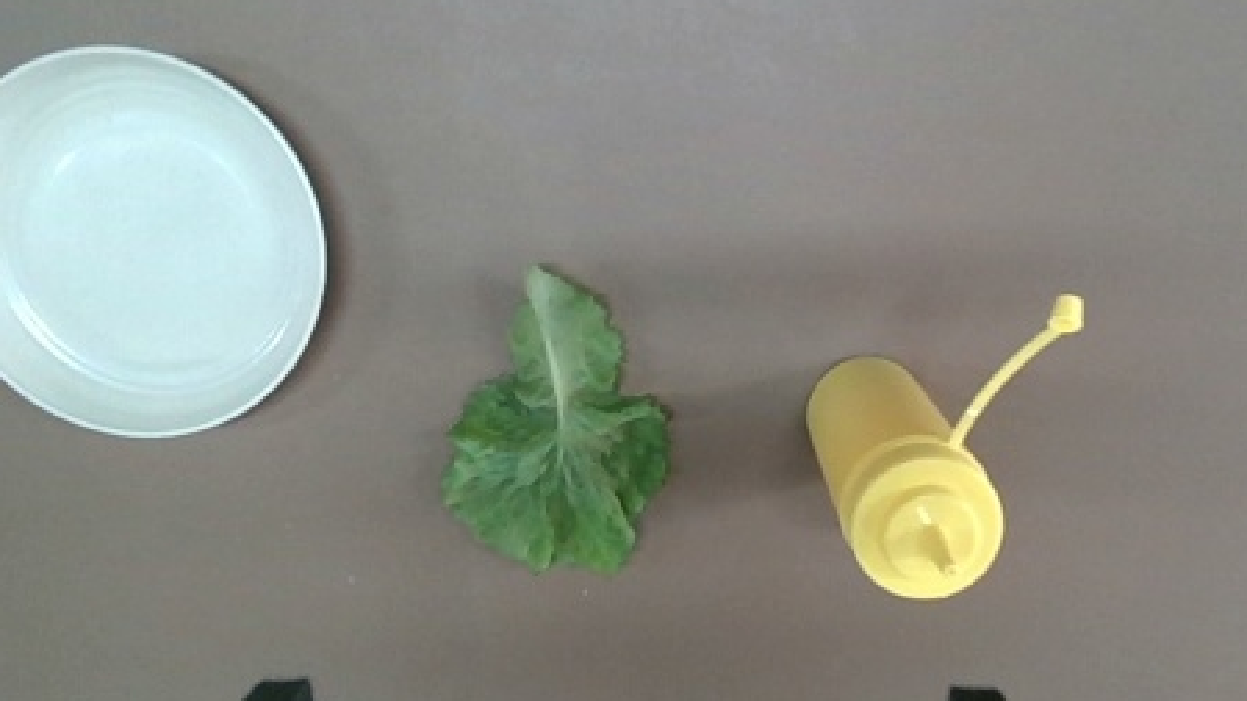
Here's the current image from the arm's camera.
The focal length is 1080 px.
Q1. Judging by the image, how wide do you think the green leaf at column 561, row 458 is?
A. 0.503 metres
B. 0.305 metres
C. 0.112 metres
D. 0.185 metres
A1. C

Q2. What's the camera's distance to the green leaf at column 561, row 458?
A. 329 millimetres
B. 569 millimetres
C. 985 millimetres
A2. B

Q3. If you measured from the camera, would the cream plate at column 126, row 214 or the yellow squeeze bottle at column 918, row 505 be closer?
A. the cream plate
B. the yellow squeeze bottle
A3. B

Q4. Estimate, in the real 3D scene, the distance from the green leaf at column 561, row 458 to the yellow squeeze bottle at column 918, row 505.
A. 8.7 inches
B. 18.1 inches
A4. A

